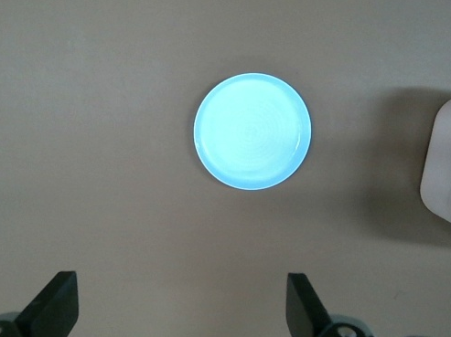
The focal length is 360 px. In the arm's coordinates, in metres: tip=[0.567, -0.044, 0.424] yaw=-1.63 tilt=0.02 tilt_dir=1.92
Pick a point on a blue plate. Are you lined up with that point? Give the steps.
Blue plate: at (253, 131)
Where the gripper would land: (203, 171)
Error right in the picture ≈ 0.082 m
Error up in the picture ≈ 0.064 m
Picture right, in the arm's axes = (cos(yaw), sin(yaw)) = (cos(-1.63), sin(-1.63)) = (-0.059, -0.998)
Picture up, in the arm's axes = (-sin(yaw), cos(yaw)) = (0.998, -0.059)
Move = error right × picture right + error up × picture up = 0.082 × (-0.059, -0.998) + 0.064 × (0.998, -0.059) = (0.059, -0.086) m
New position = tip + move = (0.567, -0.044) + (0.059, -0.086) = (0.626, -0.130) m
Distance to move = √(0.059² + (-0.086)²) = 0.104 m
Lined up (within 0.02 m)? 0.104 ≥ 0.02, so no
